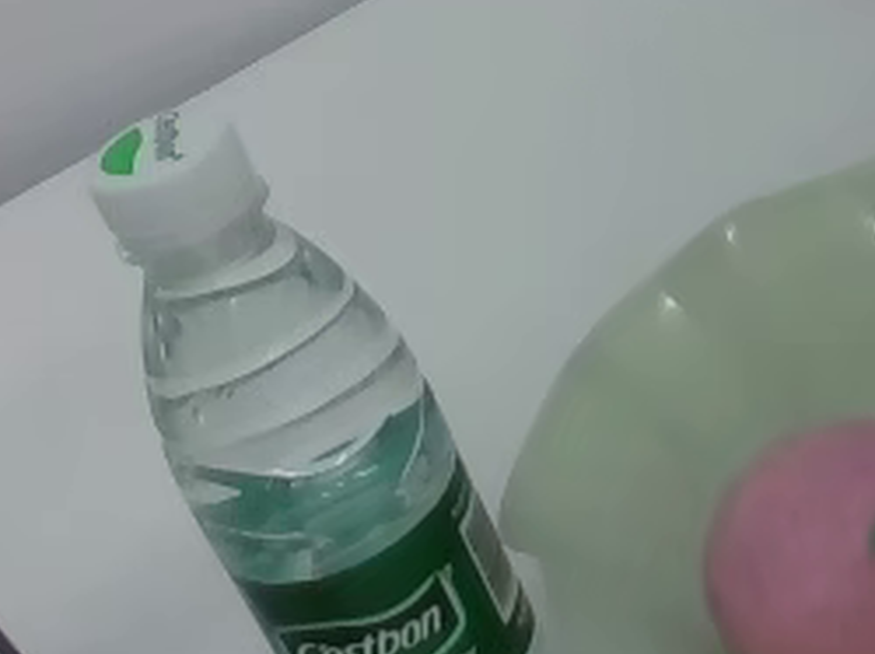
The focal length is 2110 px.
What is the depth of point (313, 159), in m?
0.817
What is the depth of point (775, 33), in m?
0.777
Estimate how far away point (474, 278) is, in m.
0.706
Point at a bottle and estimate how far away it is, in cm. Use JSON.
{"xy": [320, 515], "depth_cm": 45.1}
